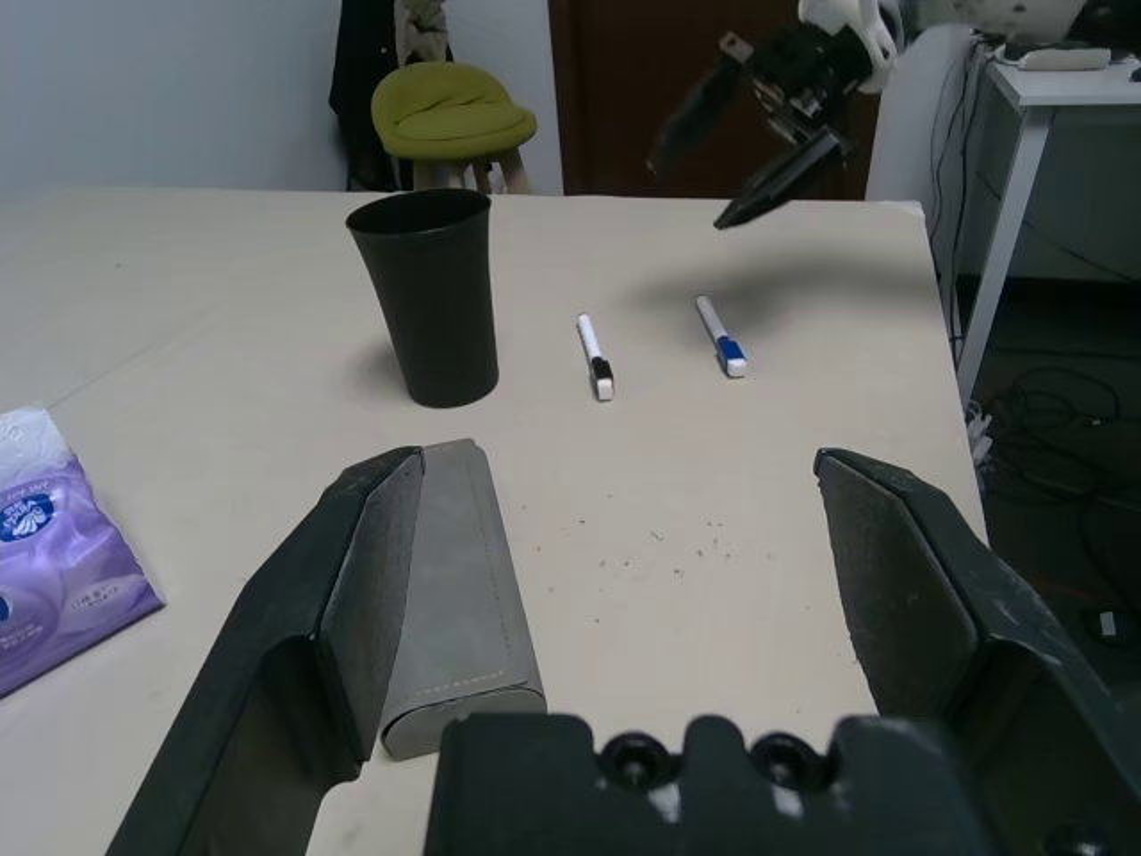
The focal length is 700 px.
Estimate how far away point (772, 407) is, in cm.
40.2
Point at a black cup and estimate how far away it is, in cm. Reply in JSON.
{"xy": [421, 239], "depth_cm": 36.0}
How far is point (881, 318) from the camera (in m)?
0.475
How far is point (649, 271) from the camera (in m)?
0.572
